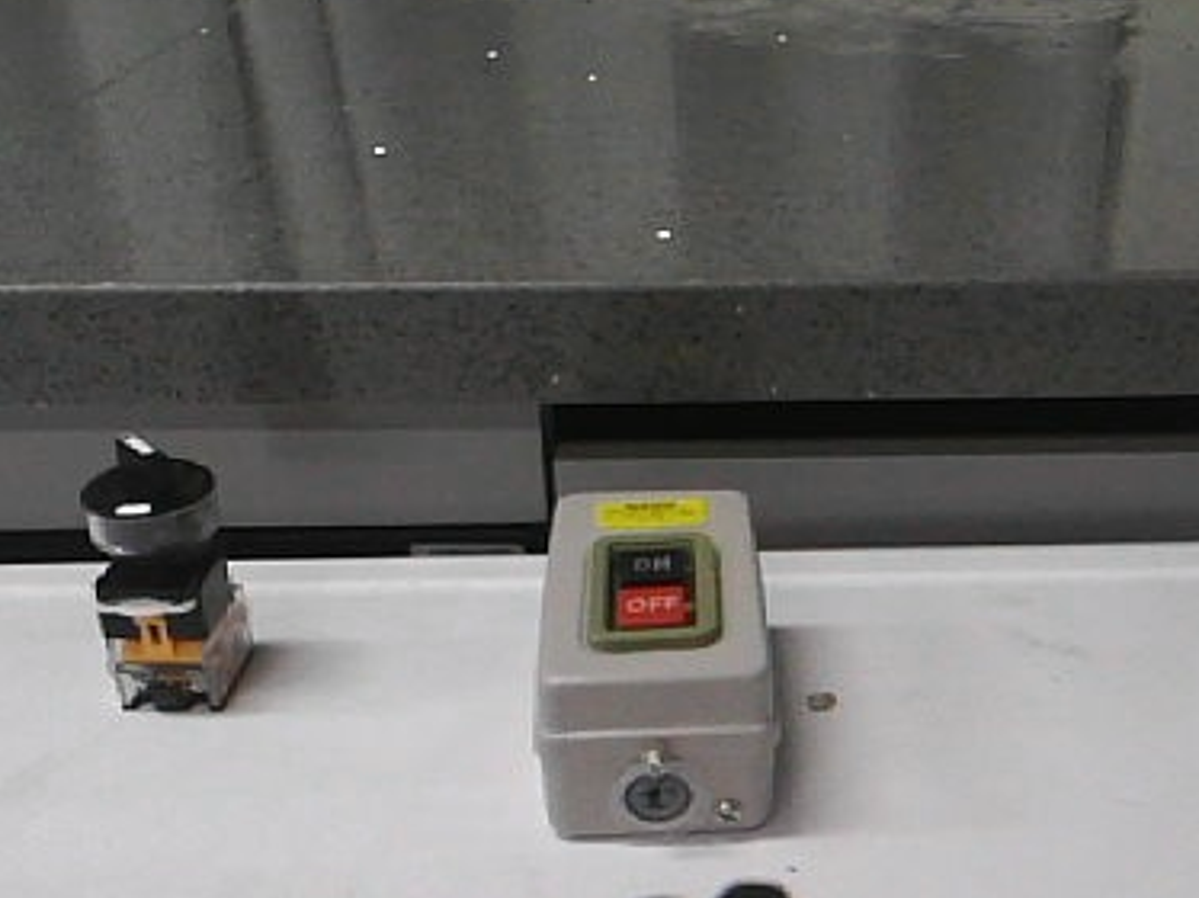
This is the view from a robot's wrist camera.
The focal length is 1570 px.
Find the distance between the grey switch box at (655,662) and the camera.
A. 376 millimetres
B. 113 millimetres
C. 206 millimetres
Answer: A
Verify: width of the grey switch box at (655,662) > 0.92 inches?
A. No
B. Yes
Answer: B
